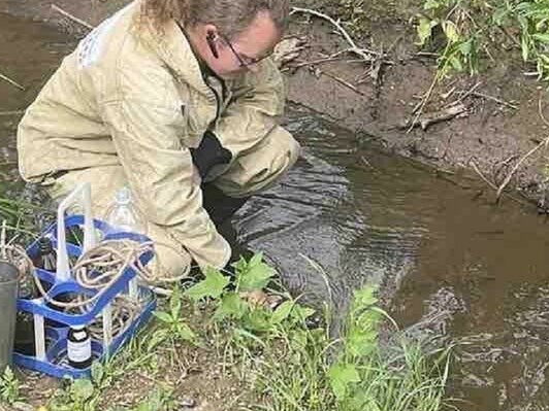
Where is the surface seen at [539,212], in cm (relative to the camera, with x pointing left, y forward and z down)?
(-115, 535, 3)

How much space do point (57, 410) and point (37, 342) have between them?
221mm

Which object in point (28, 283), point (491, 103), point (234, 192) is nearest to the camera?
point (28, 283)

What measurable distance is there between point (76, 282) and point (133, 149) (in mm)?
551

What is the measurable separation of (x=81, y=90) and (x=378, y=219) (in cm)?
163

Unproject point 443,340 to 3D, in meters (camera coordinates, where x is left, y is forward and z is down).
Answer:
(-0.62, 4.59, 0.50)

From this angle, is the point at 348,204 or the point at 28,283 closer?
the point at 28,283

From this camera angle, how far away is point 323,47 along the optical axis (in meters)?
6.36

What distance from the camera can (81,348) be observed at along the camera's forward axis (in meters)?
3.61

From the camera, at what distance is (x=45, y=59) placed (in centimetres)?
678

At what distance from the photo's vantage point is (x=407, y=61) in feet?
19.8

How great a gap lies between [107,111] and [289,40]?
2530 mm

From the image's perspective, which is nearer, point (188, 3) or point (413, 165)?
point (188, 3)

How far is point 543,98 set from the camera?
565cm

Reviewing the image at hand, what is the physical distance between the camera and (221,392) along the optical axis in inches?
145

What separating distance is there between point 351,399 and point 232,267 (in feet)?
3.09

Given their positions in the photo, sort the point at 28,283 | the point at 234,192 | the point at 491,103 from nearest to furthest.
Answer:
the point at 28,283
the point at 234,192
the point at 491,103

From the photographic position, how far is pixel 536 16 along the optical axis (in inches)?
155

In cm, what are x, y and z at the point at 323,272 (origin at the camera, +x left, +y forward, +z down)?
(-19, 494, 26)

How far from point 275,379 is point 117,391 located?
45 centimetres

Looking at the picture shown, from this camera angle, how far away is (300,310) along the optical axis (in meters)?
3.75

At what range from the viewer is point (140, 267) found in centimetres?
369

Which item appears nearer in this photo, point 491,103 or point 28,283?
point 28,283
